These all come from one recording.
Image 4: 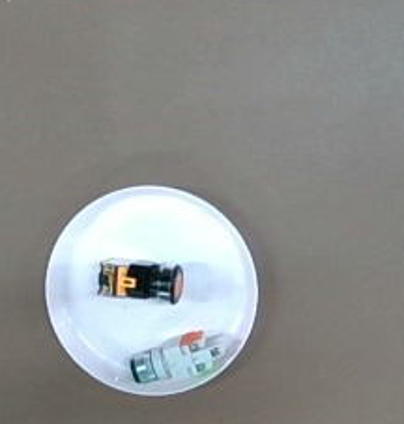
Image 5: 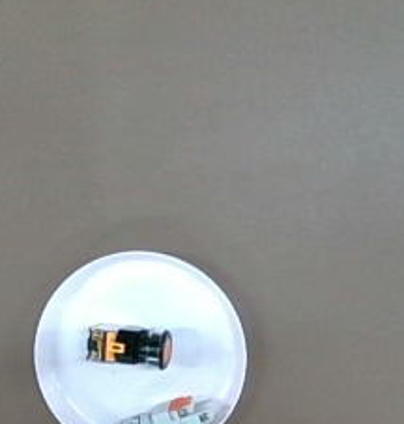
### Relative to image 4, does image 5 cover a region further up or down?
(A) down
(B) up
B

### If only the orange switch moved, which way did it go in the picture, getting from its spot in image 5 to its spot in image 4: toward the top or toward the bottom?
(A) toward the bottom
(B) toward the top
B

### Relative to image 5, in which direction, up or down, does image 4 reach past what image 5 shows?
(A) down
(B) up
A

